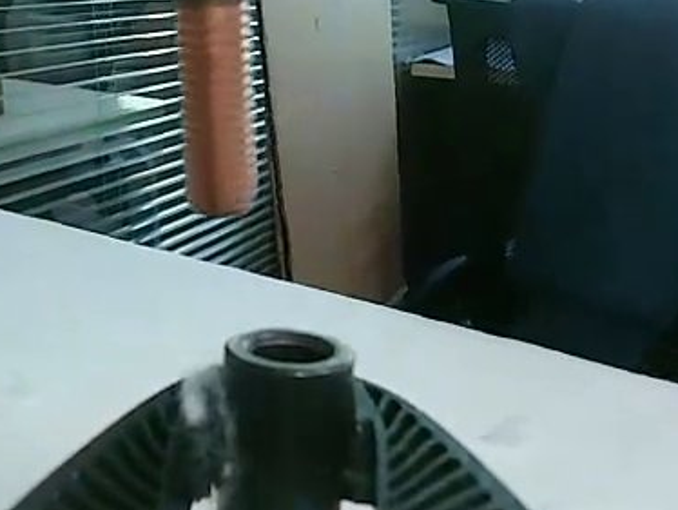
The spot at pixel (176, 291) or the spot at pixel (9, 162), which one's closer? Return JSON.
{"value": "spot at pixel (176, 291)"}
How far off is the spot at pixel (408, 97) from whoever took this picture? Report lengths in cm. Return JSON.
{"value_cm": 171.2}
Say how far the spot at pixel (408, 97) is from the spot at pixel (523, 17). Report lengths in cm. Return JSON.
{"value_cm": 117.9}
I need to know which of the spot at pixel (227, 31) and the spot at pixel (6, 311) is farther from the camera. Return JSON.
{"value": "spot at pixel (6, 311)"}
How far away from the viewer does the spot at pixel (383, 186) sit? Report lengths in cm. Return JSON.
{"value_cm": 164.3}
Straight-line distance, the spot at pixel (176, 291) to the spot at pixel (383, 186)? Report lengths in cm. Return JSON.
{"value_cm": 112.6}
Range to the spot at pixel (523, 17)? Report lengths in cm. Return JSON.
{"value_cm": 54.6}
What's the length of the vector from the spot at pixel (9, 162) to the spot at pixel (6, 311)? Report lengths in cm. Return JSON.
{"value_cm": 49.1}
